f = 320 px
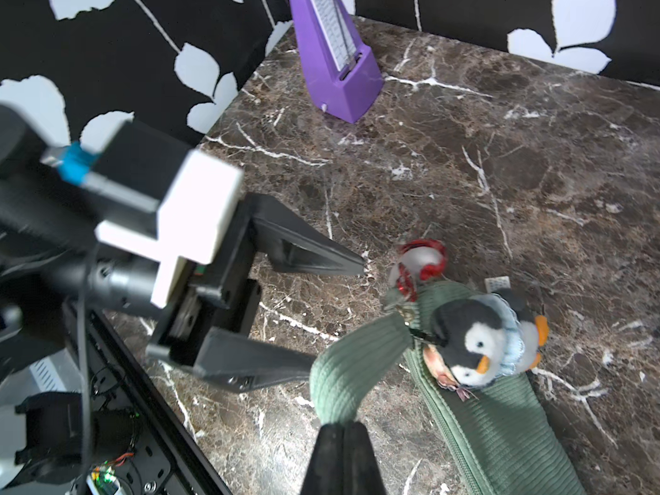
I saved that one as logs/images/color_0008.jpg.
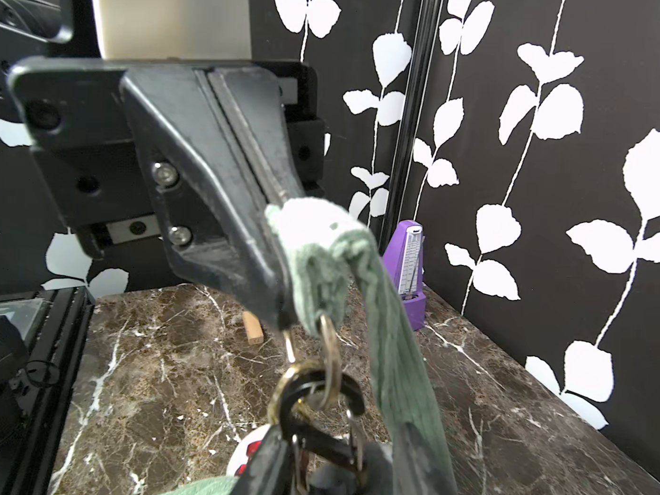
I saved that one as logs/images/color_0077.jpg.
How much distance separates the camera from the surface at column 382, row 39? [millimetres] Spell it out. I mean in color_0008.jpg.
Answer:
five hundred seventy-nine millimetres
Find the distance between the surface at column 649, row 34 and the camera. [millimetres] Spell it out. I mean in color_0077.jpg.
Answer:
three hundred ninety millimetres
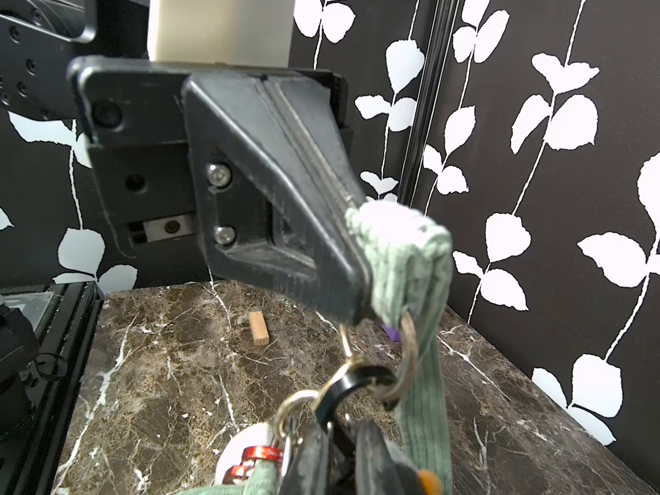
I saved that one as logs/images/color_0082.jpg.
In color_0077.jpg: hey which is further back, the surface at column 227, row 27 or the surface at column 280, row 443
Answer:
the surface at column 227, row 27
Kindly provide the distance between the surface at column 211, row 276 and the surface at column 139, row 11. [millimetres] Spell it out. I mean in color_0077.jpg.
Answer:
seventy-three millimetres
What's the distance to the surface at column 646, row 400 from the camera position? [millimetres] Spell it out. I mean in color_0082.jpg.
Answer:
four hundred twenty-three millimetres
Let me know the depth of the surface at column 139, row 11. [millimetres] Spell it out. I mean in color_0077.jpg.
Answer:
ninety-two millimetres
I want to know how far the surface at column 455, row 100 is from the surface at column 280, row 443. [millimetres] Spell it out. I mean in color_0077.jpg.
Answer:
seven hundred thirty-four millimetres
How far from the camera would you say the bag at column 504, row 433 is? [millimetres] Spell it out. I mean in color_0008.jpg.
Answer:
two hundred ninety millimetres
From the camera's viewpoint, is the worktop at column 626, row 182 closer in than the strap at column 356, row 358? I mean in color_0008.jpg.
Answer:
no
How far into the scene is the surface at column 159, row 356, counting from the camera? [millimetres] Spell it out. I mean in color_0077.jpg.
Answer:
five hundred seventeen millimetres
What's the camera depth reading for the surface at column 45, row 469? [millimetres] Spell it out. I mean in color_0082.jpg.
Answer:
three hundred sixty-five millimetres
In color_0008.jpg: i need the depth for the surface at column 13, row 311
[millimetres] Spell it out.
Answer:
one hundred sixty-one millimetres
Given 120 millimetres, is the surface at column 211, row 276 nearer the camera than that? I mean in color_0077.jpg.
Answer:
yes
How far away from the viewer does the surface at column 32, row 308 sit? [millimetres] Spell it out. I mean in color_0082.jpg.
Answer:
five hundred seventy-one millimetres
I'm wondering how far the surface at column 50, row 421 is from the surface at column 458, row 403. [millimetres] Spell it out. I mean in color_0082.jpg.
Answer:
five hundred seventy-one millimetres
